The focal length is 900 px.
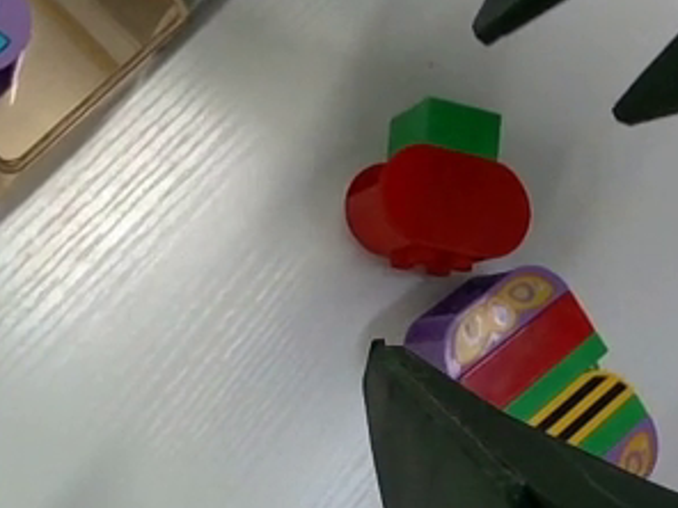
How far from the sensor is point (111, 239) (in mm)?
320

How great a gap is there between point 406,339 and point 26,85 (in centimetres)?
17.4

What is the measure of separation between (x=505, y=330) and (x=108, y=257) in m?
0.148

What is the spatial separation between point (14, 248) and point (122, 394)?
6.5 centimetres

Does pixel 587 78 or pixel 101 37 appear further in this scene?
pixel 587 78

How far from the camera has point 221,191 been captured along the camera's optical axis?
1.116ft

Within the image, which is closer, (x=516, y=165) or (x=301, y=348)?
(x=301, y=348)

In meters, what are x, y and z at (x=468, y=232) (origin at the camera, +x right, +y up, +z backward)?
(0.046, 0.008, -0.345)

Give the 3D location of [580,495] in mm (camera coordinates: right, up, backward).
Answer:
(22, -22, -87)

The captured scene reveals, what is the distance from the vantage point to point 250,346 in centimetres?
33.6

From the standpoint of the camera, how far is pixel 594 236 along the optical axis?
406mm

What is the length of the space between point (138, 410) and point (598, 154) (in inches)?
9.10

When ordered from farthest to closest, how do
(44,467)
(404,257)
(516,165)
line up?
(516,165) > (404,257) > (44,467)

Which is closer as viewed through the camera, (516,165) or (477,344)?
(477,344)

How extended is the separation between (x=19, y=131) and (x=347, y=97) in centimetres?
13.2

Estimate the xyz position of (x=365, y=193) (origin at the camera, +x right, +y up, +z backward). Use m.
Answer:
(0.009, 0.023, -0.345)

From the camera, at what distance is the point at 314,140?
14.17 inches

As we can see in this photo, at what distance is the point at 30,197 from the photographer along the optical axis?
310 millimetres

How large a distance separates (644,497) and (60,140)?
27.2cm

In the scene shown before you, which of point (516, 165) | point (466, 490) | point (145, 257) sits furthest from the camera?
point (516, 165)

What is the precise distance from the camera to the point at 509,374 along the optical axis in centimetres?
34.2

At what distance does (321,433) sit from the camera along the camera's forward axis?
0.342 meters

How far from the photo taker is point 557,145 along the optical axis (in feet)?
1.334
